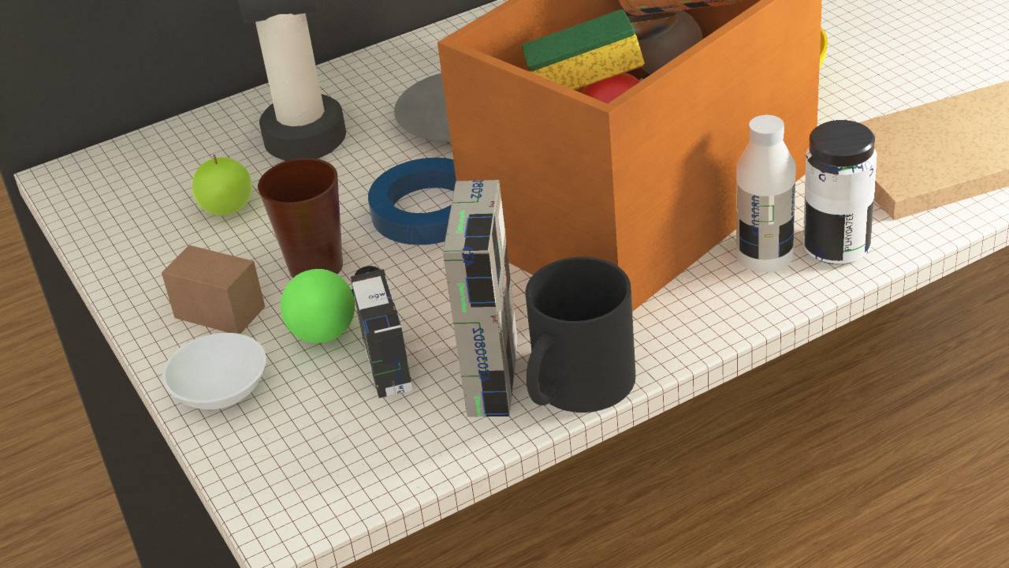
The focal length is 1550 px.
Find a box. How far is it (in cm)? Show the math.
Location: (481, 297)
Edges: (466, 181), (494, 416)
Size in pixels = √((494 - 466)² + (416 - 181)²) = 237 px
True size ≈ 20.0 cm
Depth = focal length × true size / size in pixels = 1550 × 20.0 / 237 = 130.8 cm
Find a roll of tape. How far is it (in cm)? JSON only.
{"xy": [403, 185], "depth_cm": 157.2}
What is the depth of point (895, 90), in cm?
164.7
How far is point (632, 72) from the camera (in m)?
1.59
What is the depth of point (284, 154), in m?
1.64
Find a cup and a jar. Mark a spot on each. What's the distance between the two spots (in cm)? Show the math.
Cup: pixel (307, 220), depth ≈ 142.3 cm
Jar: pixel (839, 192), depth ≈ 137.0 cm
Gap across the image ≈ 47.7 cm
Depth gap = 142.3 - 137.0 = 5.3 cm
Distance = √(gap across the image² + depth gap²) = √(47.7² + 5.3²) = 48.0 cm
